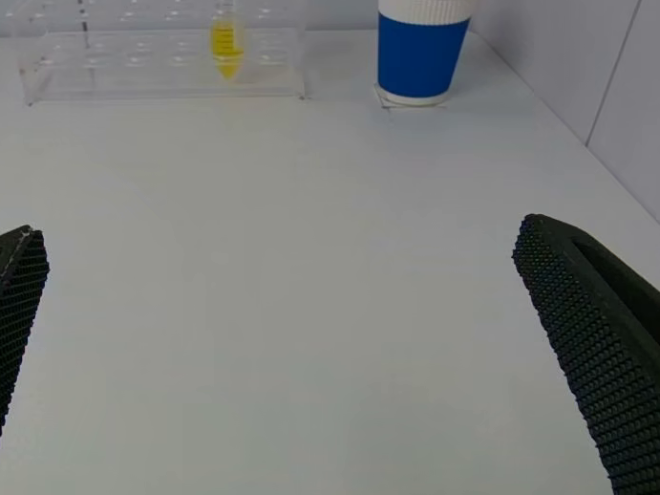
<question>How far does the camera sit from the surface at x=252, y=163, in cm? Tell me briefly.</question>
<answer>The z-distance from the camera to the surface at x=252, y=163 is 43.6 centimetres.</answer>
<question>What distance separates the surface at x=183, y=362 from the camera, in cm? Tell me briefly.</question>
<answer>Looking through the camera, the surface at x=183, y=362 is about 28.3 centimetres away.</answer>
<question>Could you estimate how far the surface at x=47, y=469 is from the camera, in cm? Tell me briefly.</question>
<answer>Along the camera's viewing axis, the surface at x=47, y=469 is 23.0 centimetres out.</answer>
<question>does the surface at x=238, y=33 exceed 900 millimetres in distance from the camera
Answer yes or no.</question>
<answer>no</answer>
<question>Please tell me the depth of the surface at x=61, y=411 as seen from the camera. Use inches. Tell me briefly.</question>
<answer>From the viewpoint of this photo, the surface at x=61, y=411 is 10.0 inches away.</answer>
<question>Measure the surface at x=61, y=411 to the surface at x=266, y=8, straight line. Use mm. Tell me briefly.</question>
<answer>The estimated distance from the surface at x=266, y=8 to the surface at x=61, y=411 is 503 millimetres.</answer>
